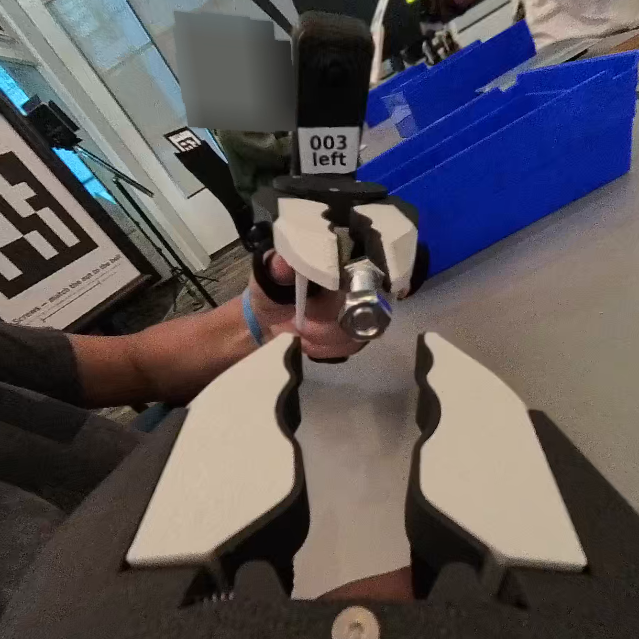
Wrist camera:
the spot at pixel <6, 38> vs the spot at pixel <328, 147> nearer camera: The spot at pixel <328, 147>
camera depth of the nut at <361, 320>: 5.7 inches
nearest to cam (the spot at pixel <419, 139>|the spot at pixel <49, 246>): The spot at pixel <419, 139>
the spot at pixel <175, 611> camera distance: 2.0 inches
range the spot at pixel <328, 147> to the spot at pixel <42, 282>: 20.7 inches
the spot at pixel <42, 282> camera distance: 24.0 inches
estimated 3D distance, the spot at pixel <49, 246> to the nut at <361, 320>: 25.0 inches
